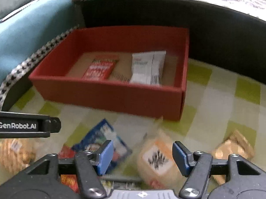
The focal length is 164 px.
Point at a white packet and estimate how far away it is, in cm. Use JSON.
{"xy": [148, 67], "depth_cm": 29.1}
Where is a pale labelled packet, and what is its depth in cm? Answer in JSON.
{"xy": [158, 160], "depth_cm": 17.3}
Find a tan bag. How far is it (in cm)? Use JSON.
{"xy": [15, 154], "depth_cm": 20.2}
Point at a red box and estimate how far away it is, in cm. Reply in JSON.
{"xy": [108, 97], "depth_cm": 23.5}
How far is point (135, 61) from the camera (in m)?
0.317
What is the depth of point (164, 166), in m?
0.168
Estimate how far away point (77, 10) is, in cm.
36.3
